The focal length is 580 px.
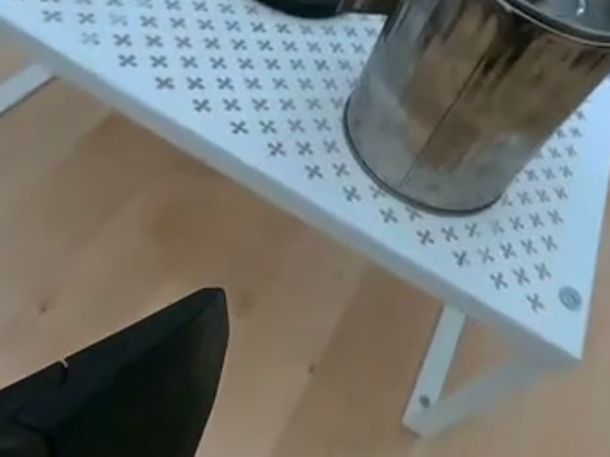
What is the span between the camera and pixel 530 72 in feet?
0.528

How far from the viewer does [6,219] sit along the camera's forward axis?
32.4 cm

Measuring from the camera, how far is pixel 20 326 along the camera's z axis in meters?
0.297

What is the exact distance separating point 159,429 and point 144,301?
9.52 inches

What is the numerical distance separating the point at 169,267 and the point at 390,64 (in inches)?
7.50

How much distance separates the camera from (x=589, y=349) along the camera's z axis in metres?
0.379

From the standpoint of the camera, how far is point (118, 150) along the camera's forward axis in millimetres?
366

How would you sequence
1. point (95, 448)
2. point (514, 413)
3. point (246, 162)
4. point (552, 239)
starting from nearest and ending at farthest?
point (95, 448) → point (246, 162) → point (552, 239) → point (514, 413)

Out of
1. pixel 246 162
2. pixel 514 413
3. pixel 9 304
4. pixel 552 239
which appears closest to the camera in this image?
pixel 246 162

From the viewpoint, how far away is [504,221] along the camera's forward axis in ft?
0.750

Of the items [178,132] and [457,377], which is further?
[457,377]

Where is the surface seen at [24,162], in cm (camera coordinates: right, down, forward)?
(-15.7, -3.8, 34.4)

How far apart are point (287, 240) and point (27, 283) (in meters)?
0.140

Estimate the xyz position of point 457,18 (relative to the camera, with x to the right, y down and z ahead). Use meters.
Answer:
(0.045, -0.061, 0.161)

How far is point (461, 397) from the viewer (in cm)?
26.2

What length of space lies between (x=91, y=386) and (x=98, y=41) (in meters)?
0.181

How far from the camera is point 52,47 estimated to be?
0.703 feet

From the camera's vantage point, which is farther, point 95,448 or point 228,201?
point 228,201

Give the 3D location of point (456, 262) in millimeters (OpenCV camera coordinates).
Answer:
(57, 13, 210)

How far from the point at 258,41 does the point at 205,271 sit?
14.2cm

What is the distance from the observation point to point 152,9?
0.782ft

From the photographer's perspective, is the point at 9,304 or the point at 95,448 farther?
the point at 9,304

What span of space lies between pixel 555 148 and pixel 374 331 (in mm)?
150
